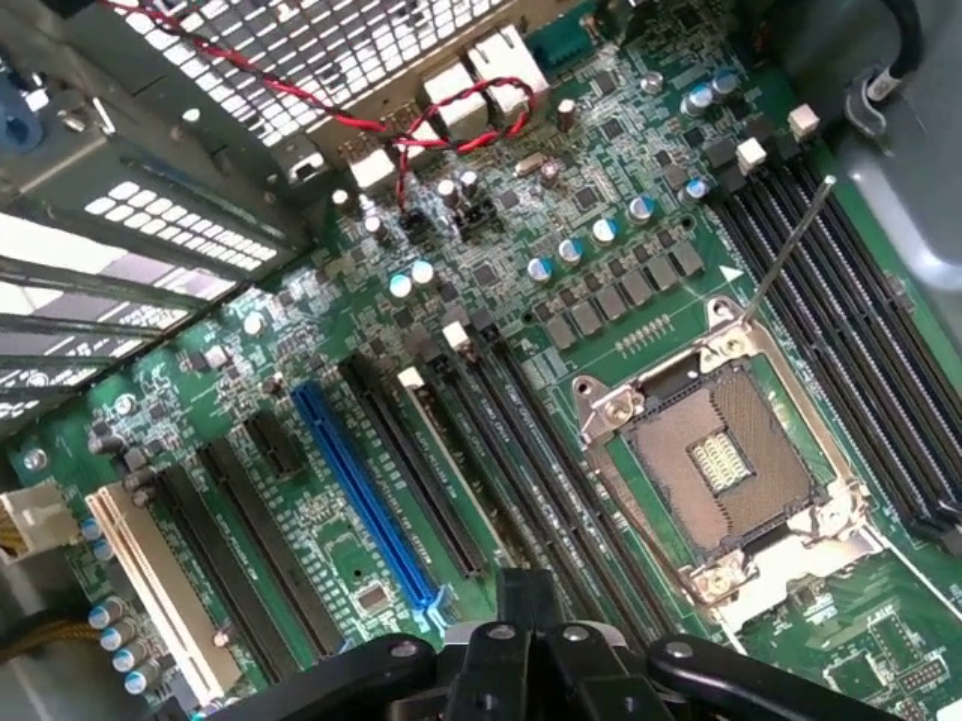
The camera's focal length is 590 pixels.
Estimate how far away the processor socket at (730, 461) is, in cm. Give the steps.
Real size: about 7.9 cm
Edges: (628, 523), (817, 409)
Apparent size = sqrt((817 - 628)^2 + (523 - 409)^2) = 221 px
Depth = focal length * real size / apparent size = 590 * 7.9 / 221 = 21.1 cm
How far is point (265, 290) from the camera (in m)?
0.222
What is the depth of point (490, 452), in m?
0.212
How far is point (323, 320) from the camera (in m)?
0.221
